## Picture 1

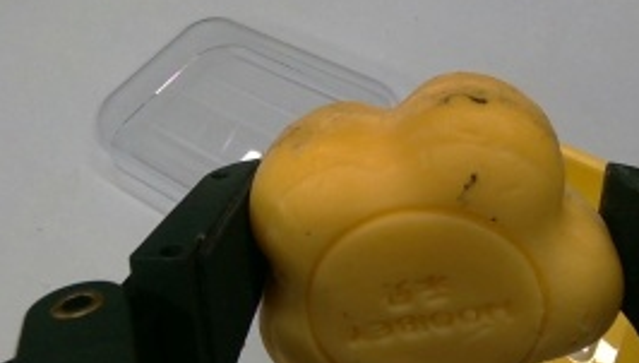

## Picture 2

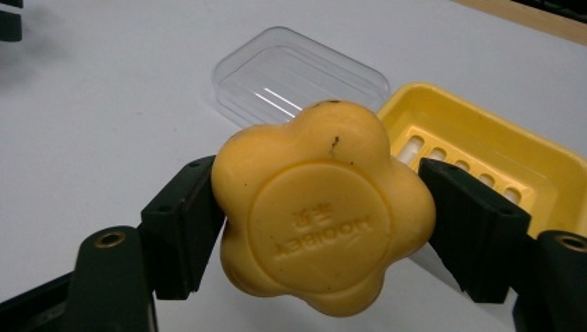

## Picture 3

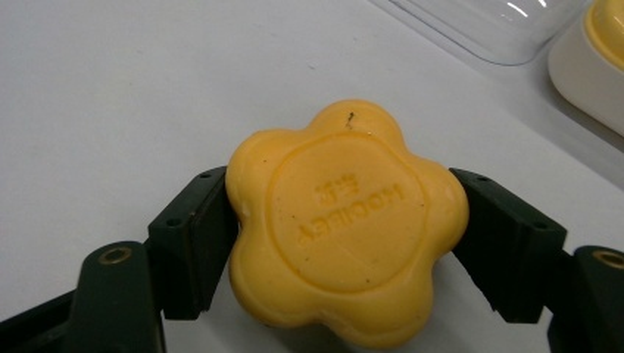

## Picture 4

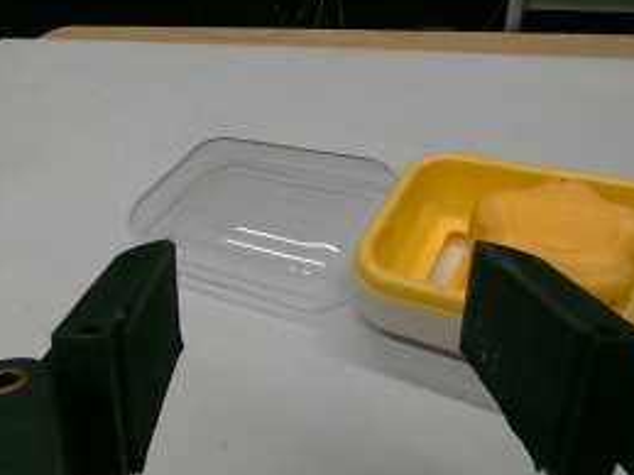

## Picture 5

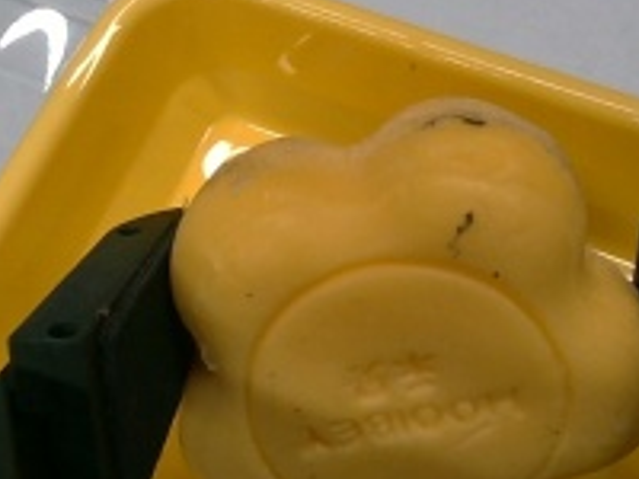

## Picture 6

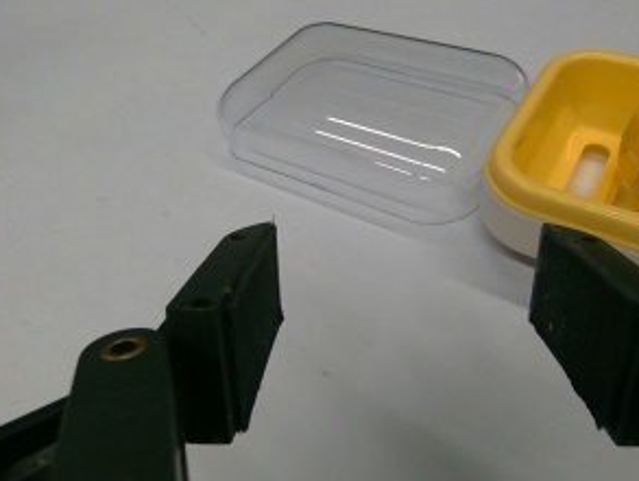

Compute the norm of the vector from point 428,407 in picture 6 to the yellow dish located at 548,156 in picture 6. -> About 10.8 cm apart.
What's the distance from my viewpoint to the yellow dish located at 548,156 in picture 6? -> The camera is 17.9 cm from the yellow dish located at 548,156 in picture 6.
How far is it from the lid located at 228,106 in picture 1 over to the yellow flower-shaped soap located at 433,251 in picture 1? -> roughly 21.8 cm
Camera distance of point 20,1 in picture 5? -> Close to 17.3 cm.
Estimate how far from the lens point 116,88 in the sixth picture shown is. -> Roughly 28.9 cm from the viewpoint.
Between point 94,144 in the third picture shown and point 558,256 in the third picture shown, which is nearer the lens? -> That would be point 558,256 in the third picture shown.
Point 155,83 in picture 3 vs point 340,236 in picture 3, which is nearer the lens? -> Point 340,236 in picture 3 is closer.
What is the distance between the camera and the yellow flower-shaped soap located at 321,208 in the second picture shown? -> Depth: 7.1 cm.
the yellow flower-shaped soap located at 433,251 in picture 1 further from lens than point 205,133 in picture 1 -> No
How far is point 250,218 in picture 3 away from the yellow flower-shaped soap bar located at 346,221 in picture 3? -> Estimated: 2.1 cm.
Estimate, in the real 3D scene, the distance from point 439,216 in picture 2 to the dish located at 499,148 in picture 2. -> That's roughly 15.6 cm.
